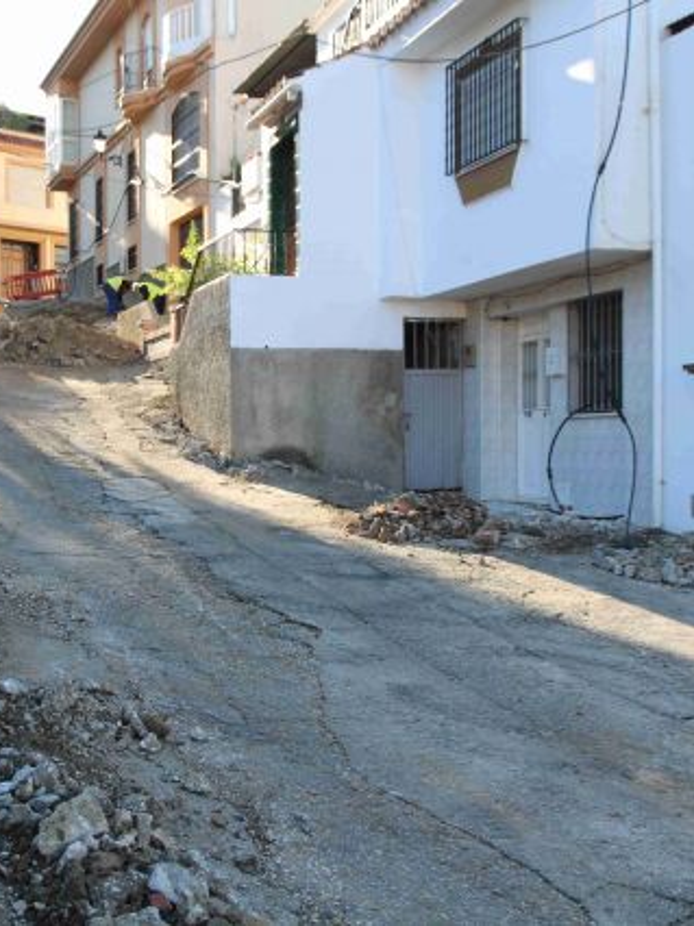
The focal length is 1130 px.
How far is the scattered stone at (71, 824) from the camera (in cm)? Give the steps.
Opposite edges: (33, 845), (104, 808)
Real size ≈ 25.9 cm
Apparent size = √((104 − 33)² + (845 − 808)²) = 80 px
Depth = focal length × real size ÷ apparent size = 1130 × 25.9 ÷ 80 = 365.8 cm
